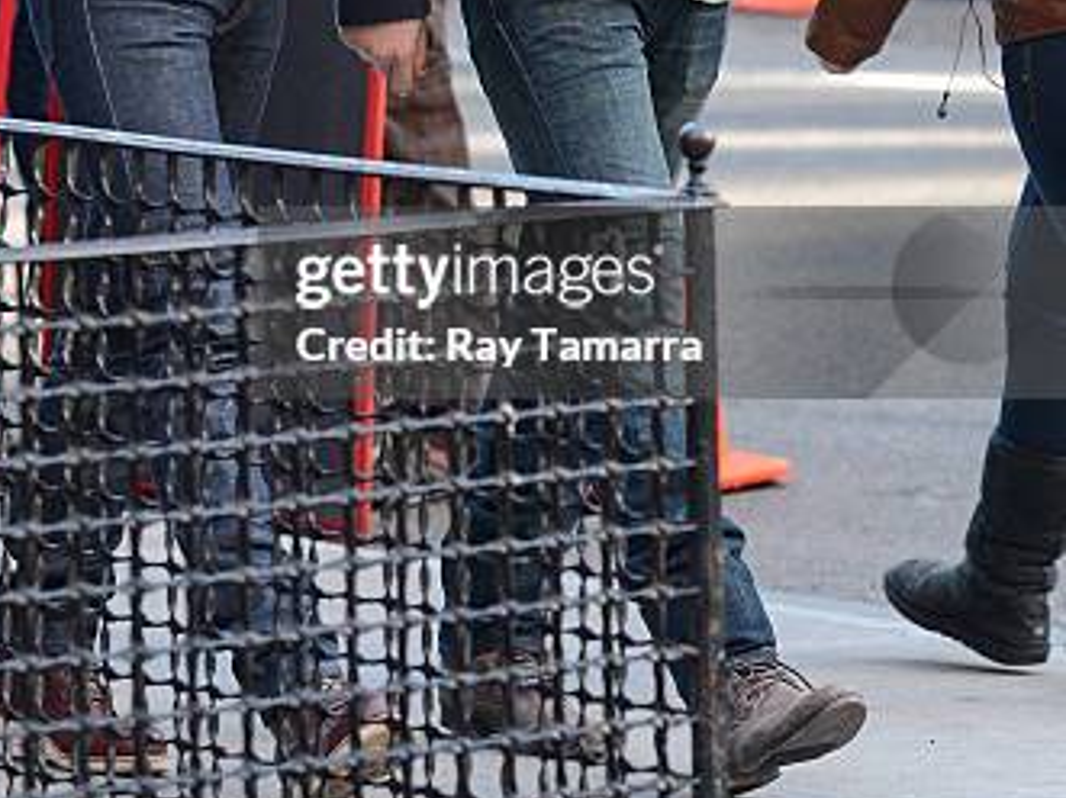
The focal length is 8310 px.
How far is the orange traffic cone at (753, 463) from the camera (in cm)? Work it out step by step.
Opposite edges: (721, 405), (722, 492)
True size ~ 16.3 cm
Size in the image = sqrt((722 - 721)**2 + (492 - 405)**2) = 87 px
Distance from the camera = focal length * true size / size in the image = 8310 * 16.3 / 87 = 1556.9 cm
